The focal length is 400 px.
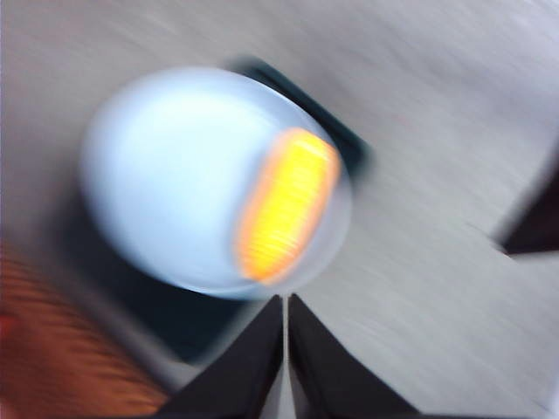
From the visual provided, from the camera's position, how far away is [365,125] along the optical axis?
0.427 metres

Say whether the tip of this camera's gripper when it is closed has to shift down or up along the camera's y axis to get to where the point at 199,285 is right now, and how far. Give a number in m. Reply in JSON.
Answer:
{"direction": "down", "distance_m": 0.030}

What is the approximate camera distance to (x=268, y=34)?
1.465ft

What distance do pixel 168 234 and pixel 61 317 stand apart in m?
0.101

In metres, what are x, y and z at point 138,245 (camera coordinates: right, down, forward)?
(-0.113, 0.027, 0.305)

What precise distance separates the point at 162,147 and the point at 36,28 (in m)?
0.183

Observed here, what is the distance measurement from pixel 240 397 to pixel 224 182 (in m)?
0.303

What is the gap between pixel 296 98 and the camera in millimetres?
414

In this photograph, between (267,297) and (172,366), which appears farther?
(267,297)

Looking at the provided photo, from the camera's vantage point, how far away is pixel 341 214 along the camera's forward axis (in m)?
0.379

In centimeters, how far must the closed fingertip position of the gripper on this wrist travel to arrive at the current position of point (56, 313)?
20.5

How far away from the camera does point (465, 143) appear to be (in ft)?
1.461

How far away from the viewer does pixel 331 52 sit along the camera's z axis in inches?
17.93

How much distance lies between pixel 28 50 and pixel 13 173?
0.439 ft

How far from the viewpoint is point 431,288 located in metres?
0.368

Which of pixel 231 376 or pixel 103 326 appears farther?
pixel 103 326

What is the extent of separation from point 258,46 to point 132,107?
6.54 inches

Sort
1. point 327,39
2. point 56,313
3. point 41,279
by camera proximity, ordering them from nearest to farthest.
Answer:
point 56,313 < point 41,279 < point 327,39

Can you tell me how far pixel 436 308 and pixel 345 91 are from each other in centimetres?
24.5

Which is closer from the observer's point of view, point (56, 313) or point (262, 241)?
point (56, 313)

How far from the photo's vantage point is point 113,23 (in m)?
0.411

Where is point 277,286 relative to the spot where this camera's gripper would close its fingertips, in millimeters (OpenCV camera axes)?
(-8, 35, 210)

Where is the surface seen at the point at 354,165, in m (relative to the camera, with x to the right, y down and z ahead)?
(0.069, -0.045, 0.400)

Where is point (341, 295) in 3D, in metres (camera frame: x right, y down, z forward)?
(0.049, 0.075, 0.349)

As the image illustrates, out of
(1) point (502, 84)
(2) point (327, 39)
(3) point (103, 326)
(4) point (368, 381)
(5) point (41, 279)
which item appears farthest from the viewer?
(1) point (502, 84)

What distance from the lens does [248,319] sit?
32.4cm

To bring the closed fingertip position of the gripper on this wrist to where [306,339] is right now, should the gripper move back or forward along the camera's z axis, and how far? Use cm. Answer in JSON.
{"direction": "back", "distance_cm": 3.1}
